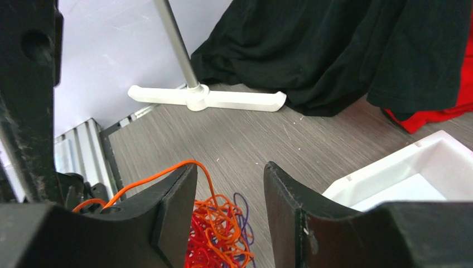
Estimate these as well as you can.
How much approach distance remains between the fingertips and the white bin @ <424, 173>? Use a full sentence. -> Counting only the direction the gripper points, the white bin @ <424, 173> is ahead of the jaw tips by 8cm.
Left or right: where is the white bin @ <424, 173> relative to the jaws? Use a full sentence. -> For alignment with the white bin @ <424, 173>, the direction of travel is right.
